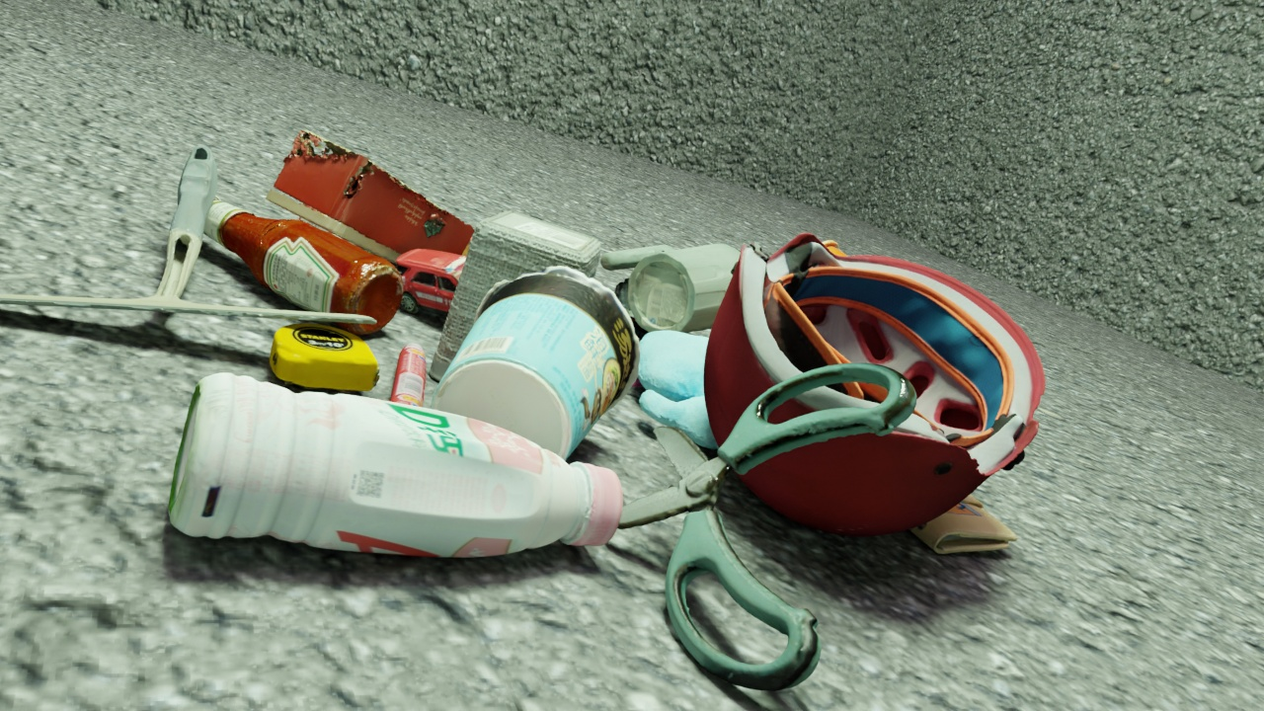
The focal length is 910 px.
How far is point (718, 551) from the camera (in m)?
0.426
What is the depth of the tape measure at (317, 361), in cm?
54.8
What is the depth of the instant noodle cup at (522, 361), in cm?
53.1
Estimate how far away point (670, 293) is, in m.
0.835
